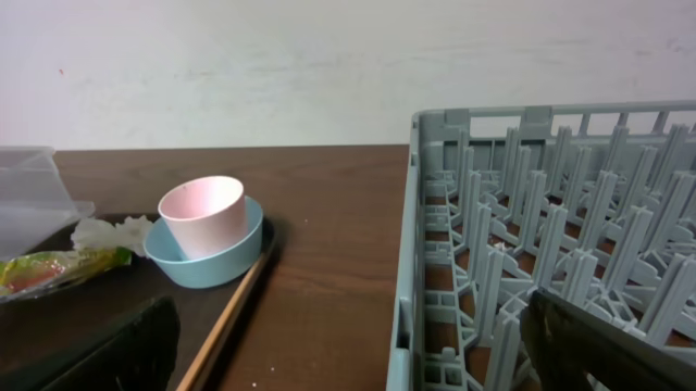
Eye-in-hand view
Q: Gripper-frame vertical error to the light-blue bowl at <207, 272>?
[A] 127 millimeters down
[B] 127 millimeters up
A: [A] 127 millimeters down
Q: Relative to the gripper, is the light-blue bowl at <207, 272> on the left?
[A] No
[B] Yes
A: [B] Yes
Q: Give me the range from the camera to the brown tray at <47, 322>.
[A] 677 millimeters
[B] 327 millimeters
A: [B] 327 millimeters
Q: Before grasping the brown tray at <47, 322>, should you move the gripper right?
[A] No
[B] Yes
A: [A] No
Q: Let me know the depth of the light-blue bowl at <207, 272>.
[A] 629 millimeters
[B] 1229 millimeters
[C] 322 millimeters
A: [C] 322 millimeters
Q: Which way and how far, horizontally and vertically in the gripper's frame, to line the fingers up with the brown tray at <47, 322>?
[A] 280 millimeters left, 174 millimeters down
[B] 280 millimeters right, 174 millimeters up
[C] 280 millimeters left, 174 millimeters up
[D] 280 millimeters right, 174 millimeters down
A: [A] 280 millimeters left, 174 millimeters down
